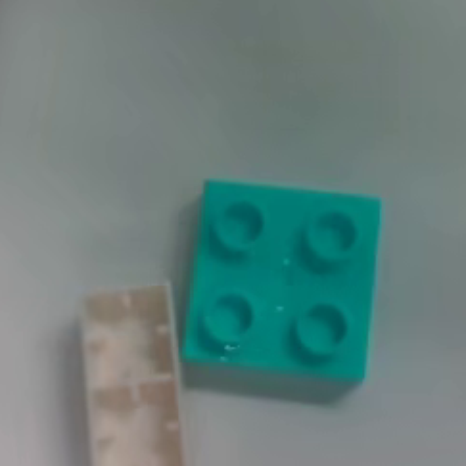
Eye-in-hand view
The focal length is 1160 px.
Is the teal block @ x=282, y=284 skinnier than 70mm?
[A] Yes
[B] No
A
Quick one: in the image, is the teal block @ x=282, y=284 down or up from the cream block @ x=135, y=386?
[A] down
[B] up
B
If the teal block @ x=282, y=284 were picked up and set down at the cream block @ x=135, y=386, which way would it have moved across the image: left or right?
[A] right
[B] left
B
